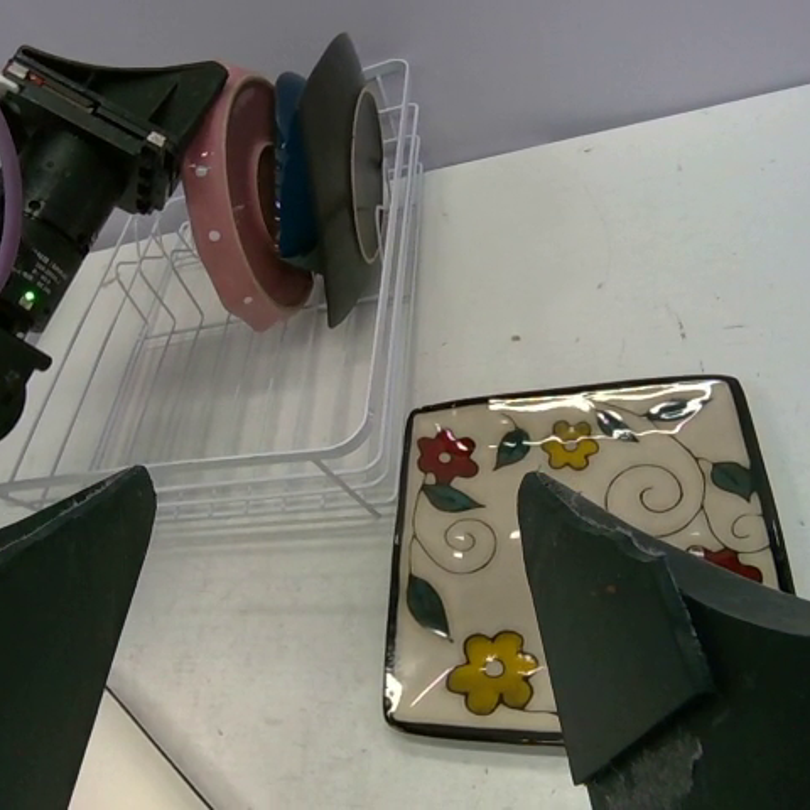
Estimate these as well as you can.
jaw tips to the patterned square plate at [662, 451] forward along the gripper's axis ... 0.152 m
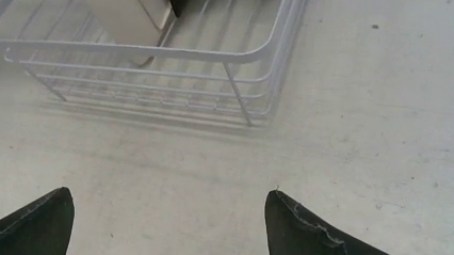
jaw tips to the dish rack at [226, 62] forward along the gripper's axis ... 0.170 m
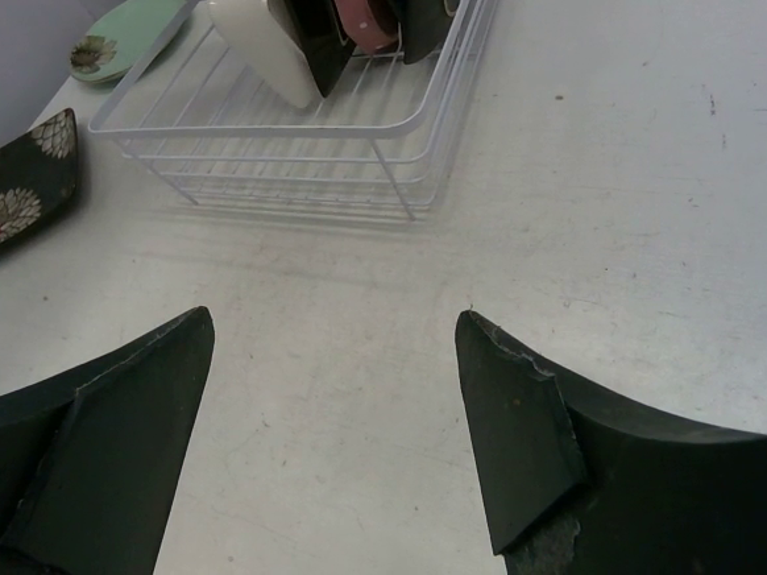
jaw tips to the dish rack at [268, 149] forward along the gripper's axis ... 0.345 m
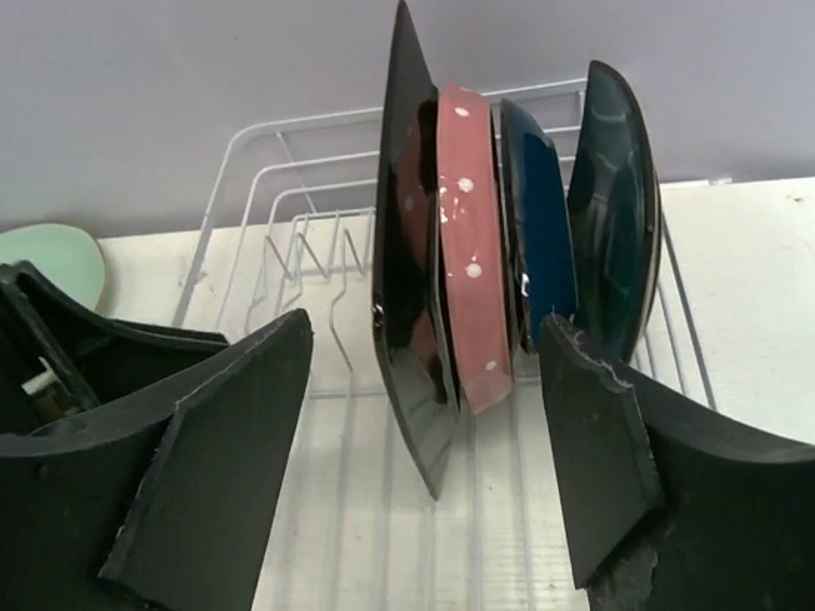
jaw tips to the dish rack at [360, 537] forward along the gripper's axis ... 0.016 m
